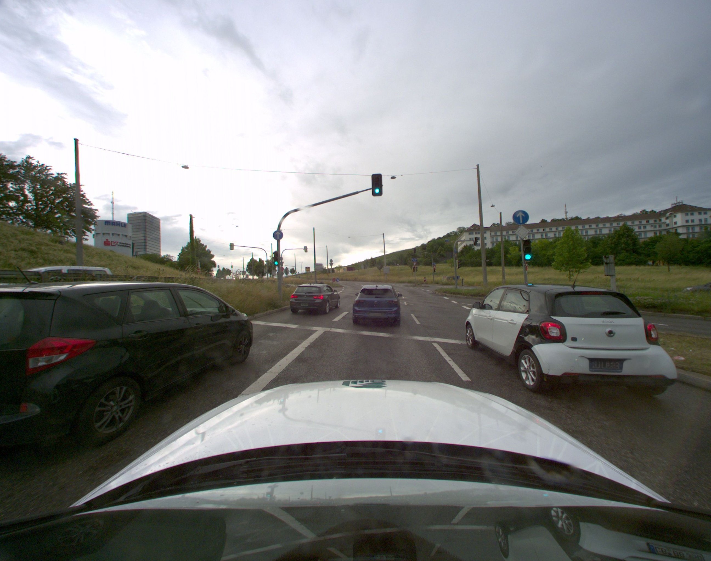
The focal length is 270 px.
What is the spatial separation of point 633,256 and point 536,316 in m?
89.5

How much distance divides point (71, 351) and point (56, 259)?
1190 inches

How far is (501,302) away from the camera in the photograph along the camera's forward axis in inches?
198

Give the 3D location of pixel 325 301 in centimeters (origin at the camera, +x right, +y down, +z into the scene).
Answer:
(-163, 105, 1244)

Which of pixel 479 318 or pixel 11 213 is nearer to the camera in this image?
pixel 479 318

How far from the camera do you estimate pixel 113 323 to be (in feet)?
9.20

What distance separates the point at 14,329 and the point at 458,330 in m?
8.71

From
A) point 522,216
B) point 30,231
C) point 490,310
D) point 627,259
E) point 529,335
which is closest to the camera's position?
point 529,335

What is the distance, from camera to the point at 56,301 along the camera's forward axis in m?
2.35

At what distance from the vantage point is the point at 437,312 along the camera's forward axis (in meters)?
13.2

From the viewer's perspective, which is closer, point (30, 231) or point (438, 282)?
point (30, 231)

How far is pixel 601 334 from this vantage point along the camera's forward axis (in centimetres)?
340

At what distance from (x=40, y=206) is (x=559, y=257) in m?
66.6

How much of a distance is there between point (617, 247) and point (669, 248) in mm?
35492

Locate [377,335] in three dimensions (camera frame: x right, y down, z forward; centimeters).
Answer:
(52, 171, 821)

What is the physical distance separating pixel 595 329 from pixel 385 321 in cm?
602

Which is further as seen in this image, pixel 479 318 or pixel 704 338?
pixel 704 338

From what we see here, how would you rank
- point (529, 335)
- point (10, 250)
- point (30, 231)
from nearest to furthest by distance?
point (529, 335) → point (10, 250) → point (30, 231)

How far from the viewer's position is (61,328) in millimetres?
2315

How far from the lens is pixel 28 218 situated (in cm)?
3183

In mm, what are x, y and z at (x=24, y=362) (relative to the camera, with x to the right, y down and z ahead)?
(-2675, 657, 2120)

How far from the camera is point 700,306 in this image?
12.1 metres

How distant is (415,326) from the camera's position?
30.4ft
